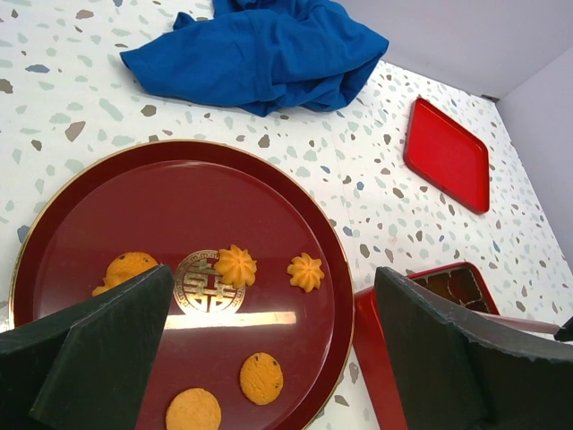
> Is the surface at <262, 20> nearer the camera than the surface at <459, 416>, or is it the reverse? Return JSON.
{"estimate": "surface at <459, 416>"}
> i need the depth for the surface at <382, 363>
I need it in millimeters. Return JSON.
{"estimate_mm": 343}
> Find the distance between the surface at <155, 205> and the surface at <459, 416>. I need it in millimeters. Return JSON.
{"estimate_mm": 323}
> What's farther from the viewpoint: the surface at <342, 121> or the surface at <170, 265>? Return JSON.
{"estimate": "surface at <342, 121>"}
